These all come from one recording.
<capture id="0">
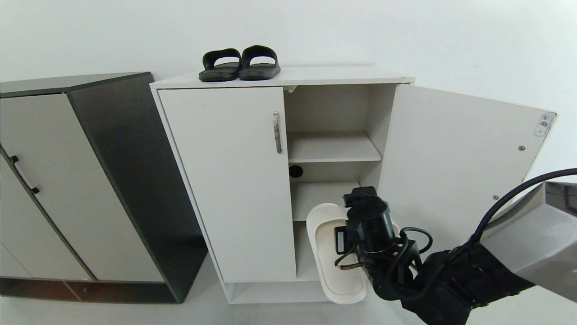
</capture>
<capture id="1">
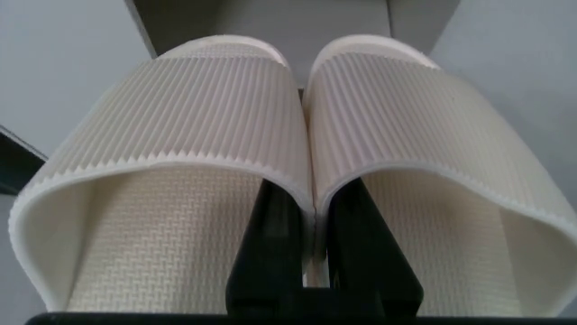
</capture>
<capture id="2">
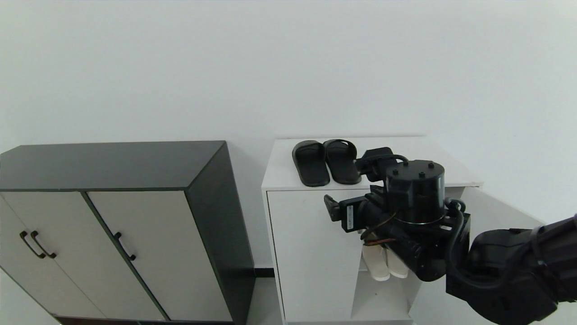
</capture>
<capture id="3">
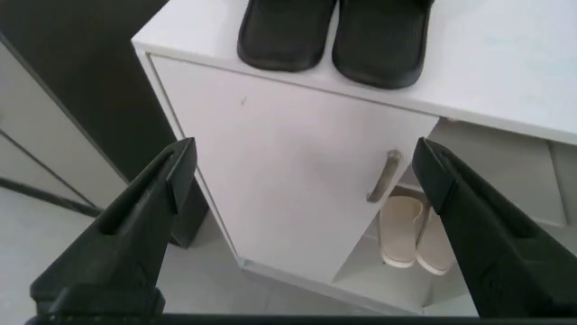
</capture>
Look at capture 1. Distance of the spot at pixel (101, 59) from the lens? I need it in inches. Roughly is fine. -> Approximately 10 in.
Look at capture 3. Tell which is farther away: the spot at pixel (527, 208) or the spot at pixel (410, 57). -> I think the spot at pixel (527, 208).
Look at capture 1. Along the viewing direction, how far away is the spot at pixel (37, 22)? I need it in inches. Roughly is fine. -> 9 in or so.
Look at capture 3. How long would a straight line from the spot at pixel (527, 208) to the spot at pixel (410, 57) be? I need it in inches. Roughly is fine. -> That's roughly 16 in.
